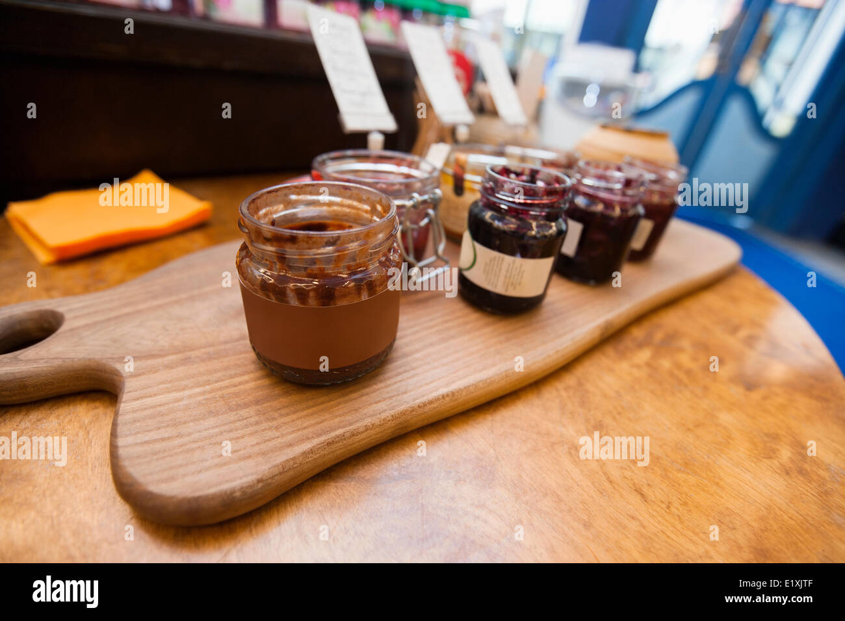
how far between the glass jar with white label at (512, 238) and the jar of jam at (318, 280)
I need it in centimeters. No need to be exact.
approximately 12 centimeters
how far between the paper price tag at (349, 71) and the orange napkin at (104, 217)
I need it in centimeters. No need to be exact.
approximately 21 centimeters
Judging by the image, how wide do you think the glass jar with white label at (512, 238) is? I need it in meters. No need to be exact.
approximately 0.06 meters
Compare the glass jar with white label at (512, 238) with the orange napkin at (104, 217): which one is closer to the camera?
the glass jar with white label
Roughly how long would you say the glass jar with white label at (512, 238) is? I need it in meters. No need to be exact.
approximately 0.09 meters
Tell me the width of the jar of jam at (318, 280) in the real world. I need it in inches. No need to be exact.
approximately 3 inches
